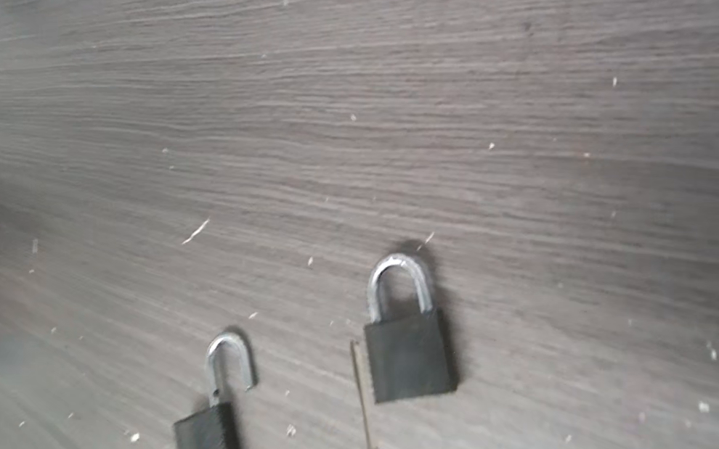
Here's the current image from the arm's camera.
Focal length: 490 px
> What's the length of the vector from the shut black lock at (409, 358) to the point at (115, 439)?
21.4 centimeters
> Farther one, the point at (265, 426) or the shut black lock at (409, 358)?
The point at (265, 426)
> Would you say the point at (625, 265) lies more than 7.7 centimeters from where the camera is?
Yes
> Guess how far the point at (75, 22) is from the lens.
38.2 centimeters
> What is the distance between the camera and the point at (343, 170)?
21.8 centimeters
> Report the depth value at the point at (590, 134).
15.8 centimeters
